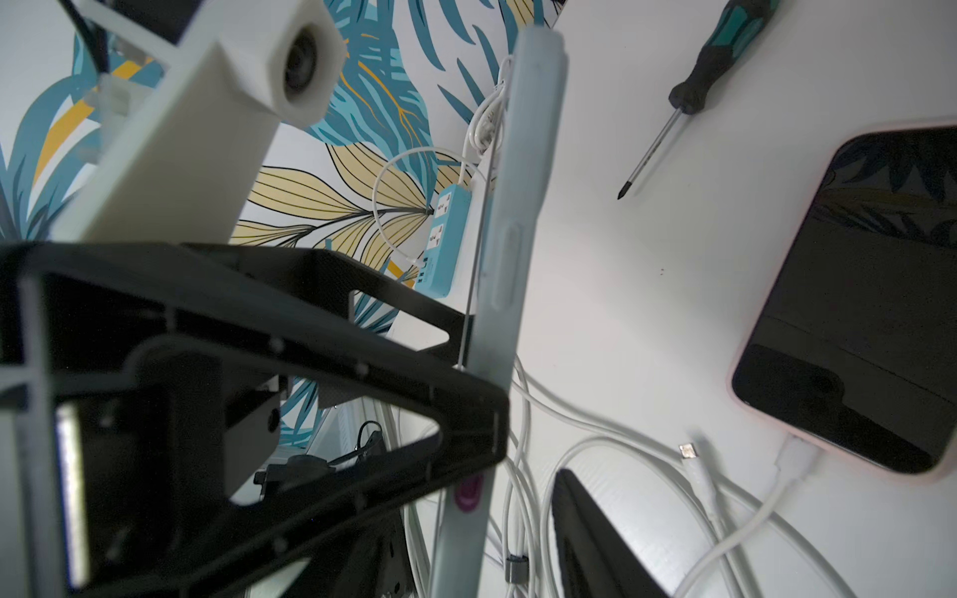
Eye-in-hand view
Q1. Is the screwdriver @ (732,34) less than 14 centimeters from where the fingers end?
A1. No.

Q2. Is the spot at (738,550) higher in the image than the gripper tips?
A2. No.

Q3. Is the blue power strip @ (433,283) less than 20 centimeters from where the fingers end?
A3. No.

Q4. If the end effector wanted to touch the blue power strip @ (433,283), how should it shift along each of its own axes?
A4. Left: 5.5 centimeters, down: 10.7 centimeters, forward: 36.0 centimeters.

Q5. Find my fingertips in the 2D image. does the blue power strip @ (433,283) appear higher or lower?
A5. Higher.

